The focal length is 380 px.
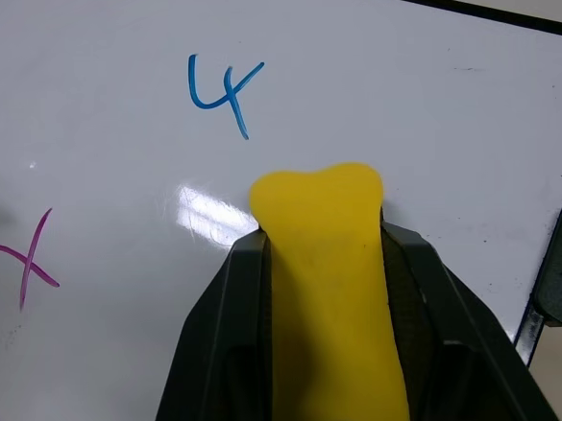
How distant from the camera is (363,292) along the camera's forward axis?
0.297 ft

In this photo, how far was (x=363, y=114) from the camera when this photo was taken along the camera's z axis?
0.442 feet

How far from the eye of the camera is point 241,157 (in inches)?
5.59

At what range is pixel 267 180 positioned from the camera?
0.353 feet

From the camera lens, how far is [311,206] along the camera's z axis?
3.99 inches

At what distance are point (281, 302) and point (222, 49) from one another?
117 mm

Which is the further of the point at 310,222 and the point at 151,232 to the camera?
the point at 151,232

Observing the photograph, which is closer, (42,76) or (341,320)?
(341,320)

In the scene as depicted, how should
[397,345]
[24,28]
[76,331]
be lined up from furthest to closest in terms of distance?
[24,28]
[76,331]
[397,345]

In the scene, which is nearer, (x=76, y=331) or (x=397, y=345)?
(x=397, y=345)

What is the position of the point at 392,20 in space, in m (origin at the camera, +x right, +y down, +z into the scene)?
(0.043, -0.074, 0.144)

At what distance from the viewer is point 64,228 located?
0.15 metres

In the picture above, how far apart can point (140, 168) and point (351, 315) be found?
10.2 centimetres

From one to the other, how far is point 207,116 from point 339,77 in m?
0.05

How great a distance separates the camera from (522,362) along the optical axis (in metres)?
0.06

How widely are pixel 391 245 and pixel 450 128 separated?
5.8 centimetres

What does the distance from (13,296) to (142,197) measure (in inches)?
2.39

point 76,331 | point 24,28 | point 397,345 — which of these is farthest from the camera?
point 24,28

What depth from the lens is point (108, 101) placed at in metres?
0.16

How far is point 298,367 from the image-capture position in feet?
0.29

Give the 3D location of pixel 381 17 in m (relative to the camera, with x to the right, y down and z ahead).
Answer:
(0.040, -0.076, 0.146)

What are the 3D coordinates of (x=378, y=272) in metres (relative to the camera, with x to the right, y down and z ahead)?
(0.024, 0.015, 0.092)

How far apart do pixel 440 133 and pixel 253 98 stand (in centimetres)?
7.1
